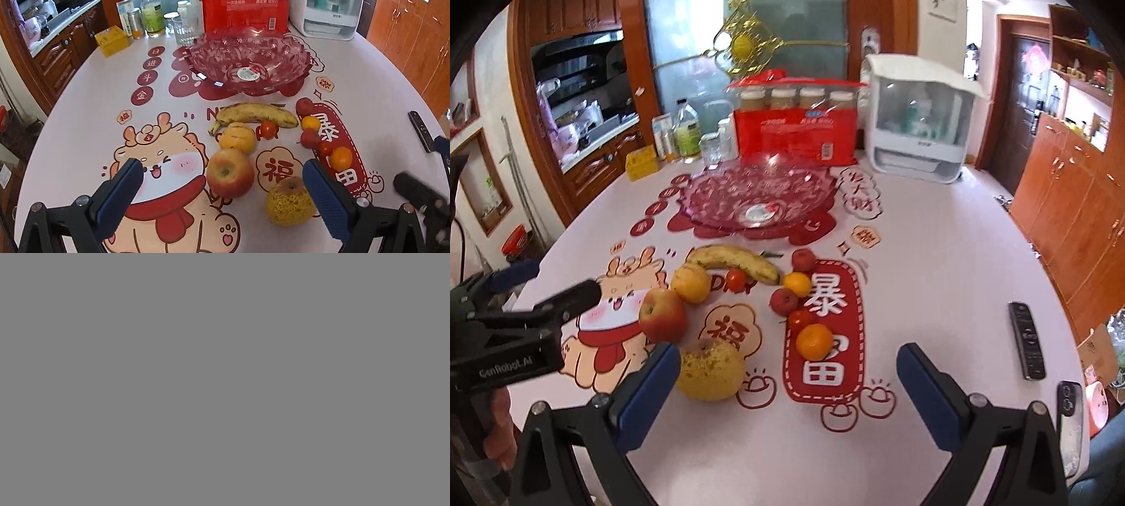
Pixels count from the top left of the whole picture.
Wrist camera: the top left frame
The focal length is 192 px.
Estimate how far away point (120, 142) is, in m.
0.33
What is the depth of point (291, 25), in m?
0.67
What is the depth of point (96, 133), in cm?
34.4
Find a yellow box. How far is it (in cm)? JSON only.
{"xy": [112, 41], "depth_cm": 55.4}
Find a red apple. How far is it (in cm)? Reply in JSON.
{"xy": [230, 173], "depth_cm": 23.2}
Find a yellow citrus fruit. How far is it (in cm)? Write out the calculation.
Location: (238, 138)
Edges: (221, 132), (257, 142)
Apparent size = sqrt((257 - 221)**2 + (142 - 132)**2) = 37 px
Actual size ~ 5.5 cm
Distance from the camera = focal length * actual size / apparent size = 192 * 5.5 / 37 = 28.5 cm
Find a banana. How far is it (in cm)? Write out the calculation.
Location: (258, 113)
Edges: (215, 120), (291, 113)
Apparent size = sqrt((291 - 215)**2 + (120 - 113)**2) = 76 px
Actual size ~ 13.8 cm
Distance from the camera = focal length * actual size / apparent size = 192 * 13.8 / 76 = 34.9 cm
